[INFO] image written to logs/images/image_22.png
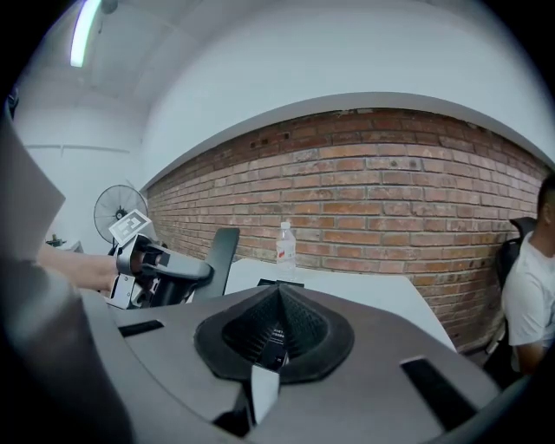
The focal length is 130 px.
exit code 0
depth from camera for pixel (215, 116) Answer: 57.4 cm
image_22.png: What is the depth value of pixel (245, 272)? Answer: 56.4 cm
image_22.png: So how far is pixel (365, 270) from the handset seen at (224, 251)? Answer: 55.0 cm
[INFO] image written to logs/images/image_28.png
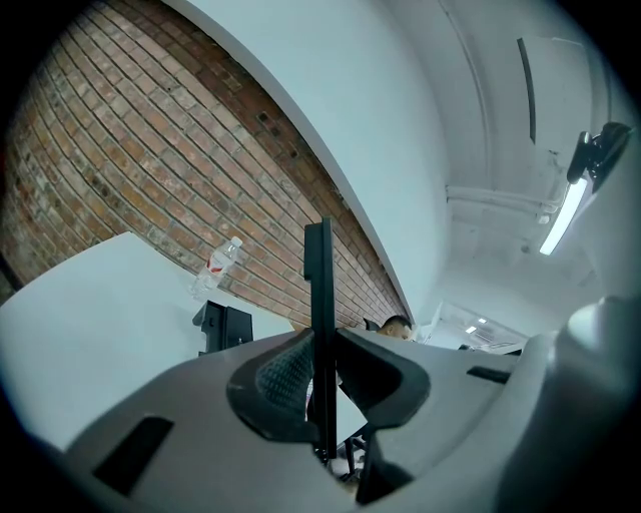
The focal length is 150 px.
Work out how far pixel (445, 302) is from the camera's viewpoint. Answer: 233.3 cm
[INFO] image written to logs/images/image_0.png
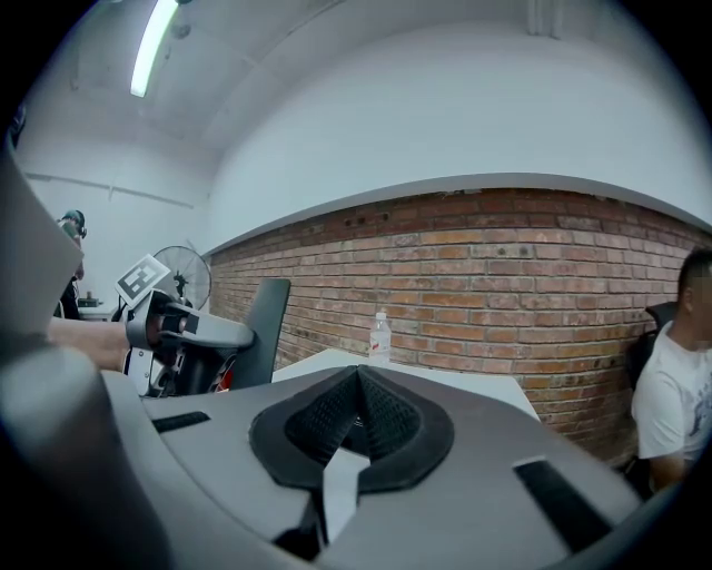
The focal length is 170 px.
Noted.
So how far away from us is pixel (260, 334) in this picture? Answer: 18.0 cm
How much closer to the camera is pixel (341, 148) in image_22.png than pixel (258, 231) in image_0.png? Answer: 58.8 cm
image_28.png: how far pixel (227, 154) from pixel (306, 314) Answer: 87.7 cm
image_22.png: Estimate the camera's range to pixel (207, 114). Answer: 60.3 cm
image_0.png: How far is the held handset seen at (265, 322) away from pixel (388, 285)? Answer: 56.0 cm
